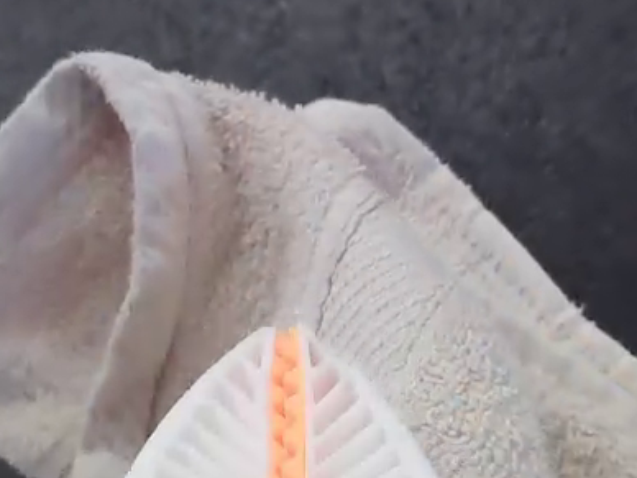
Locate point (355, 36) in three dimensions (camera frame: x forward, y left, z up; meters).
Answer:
(0.247, -0.011, 0.056)

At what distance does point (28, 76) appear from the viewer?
29.8 cm

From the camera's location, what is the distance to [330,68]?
24.6cm

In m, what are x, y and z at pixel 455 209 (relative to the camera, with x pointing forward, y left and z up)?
(0.197, -0.030, 0.006)

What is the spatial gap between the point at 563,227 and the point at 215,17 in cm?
13.3

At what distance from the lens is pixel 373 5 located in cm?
25.0

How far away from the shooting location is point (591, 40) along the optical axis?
217 millimetres

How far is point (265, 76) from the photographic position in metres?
0.254

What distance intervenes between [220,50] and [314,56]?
33 millimetres

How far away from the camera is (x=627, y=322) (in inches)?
7.20

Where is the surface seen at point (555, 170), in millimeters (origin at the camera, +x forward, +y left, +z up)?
(206, -56, 16)

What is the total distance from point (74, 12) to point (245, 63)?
0.276ft

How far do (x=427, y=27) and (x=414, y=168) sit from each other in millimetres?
55

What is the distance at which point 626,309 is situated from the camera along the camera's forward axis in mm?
184

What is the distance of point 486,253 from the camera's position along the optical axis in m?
0.190

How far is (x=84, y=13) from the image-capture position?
30.1 cm
